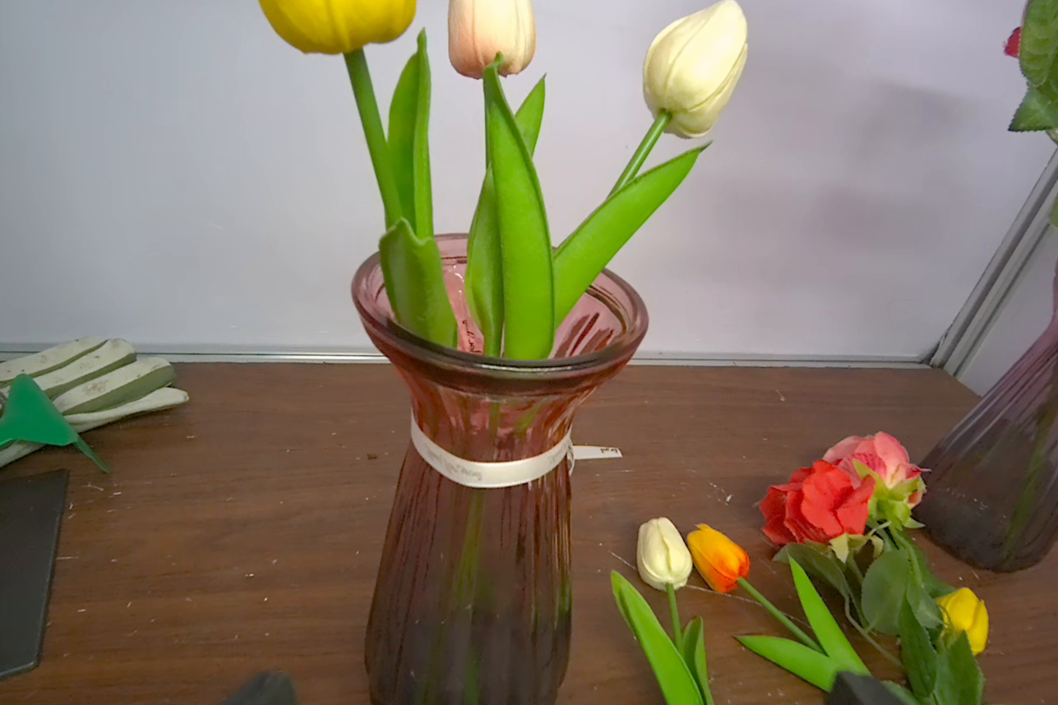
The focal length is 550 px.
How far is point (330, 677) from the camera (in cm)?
28.8
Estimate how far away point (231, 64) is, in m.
0.416
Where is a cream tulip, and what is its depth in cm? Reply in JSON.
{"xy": [694, 63], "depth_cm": 19.6}
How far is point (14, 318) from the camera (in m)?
0.476
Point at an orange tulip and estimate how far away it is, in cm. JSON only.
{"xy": [721, 559], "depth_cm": 37.3}
